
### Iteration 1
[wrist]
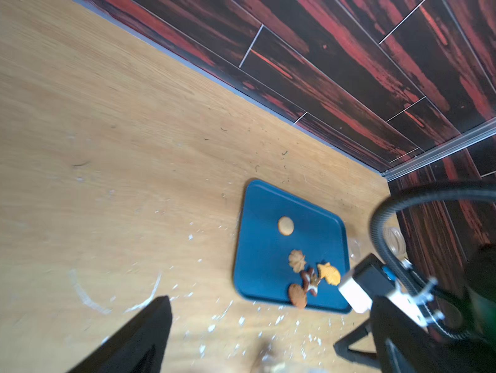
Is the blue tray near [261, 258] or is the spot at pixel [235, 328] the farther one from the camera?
The blue tray near [261, 258] is further away.


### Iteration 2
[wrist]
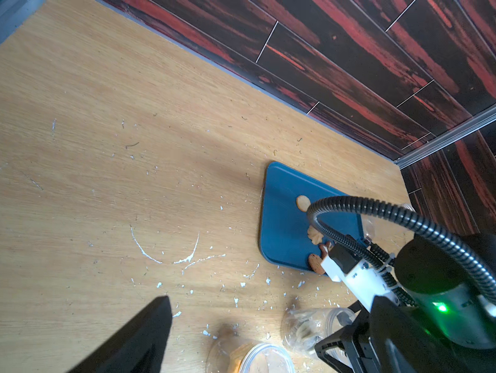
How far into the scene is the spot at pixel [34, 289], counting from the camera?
It's roughly 0.25 m from the lens.

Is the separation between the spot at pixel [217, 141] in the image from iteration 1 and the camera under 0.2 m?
No

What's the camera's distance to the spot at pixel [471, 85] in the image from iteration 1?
Roughly 0.48 m from the viewpoint.


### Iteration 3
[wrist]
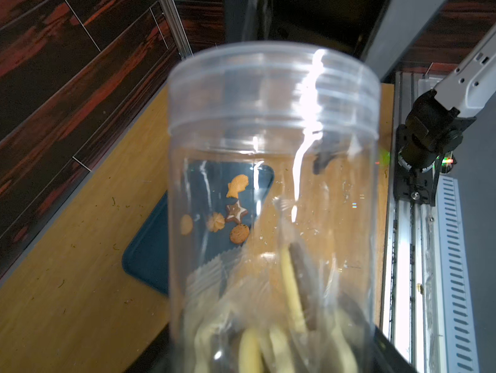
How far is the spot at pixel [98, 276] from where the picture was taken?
Maybe 0.44 m.

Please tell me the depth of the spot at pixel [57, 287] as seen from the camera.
I'd say 0.44 m.

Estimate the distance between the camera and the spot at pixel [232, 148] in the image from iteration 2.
The depth is 0.46 m.

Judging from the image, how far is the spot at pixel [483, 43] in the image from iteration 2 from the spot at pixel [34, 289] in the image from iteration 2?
Estimated: 0.93 m.

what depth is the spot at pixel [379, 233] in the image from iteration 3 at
Approximately 0.37 m.

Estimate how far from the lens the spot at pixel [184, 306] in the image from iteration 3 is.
Maybe 0.07 m.

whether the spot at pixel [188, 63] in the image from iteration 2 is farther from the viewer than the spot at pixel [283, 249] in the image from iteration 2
Yes

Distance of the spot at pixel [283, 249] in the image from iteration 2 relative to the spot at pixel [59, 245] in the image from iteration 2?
Somewhere around 0.33 m.

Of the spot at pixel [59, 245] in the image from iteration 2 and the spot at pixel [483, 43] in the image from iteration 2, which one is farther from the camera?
Probably the spot at pixel [483, 43] in the image from iteration 2.

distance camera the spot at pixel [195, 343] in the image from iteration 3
The camera is 0.06 m from the spot at pixel [195, 343] in the image from iteration 3.

